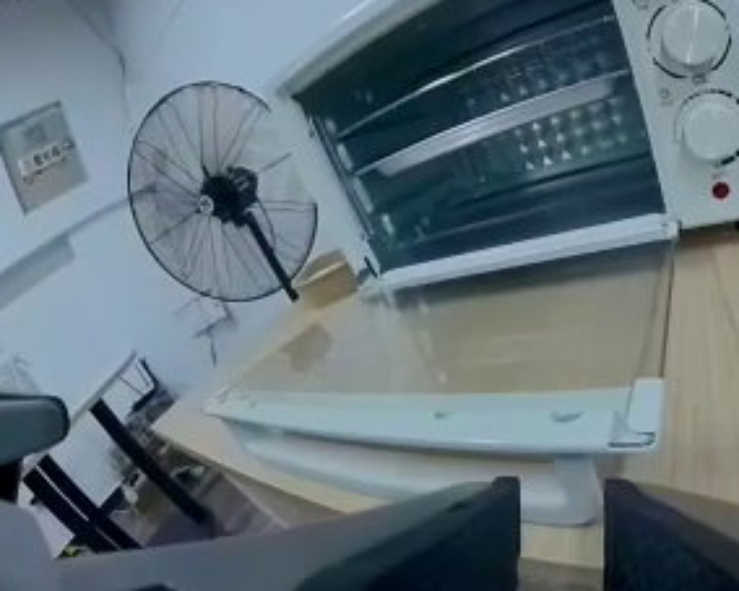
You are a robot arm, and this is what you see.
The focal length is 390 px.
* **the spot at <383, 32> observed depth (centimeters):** 31.0
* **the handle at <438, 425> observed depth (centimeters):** 14.4
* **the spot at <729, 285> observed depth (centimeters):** 17.4
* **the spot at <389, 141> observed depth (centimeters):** 39.8
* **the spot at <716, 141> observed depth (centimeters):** 17.0
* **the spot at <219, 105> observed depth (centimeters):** 142.0
